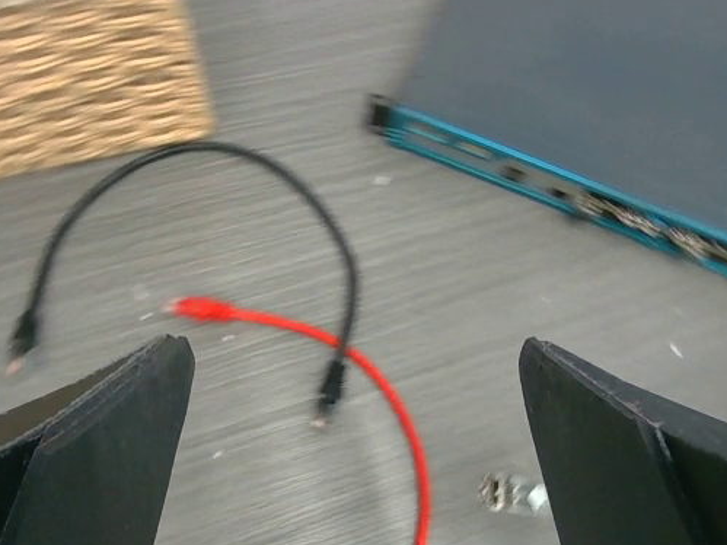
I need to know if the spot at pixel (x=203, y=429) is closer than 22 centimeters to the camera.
no

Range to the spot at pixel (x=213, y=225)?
Roughly 39.9 centimeters from the viewpoint.

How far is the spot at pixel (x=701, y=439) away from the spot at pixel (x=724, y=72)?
They're about 46.3 centimeters apart.

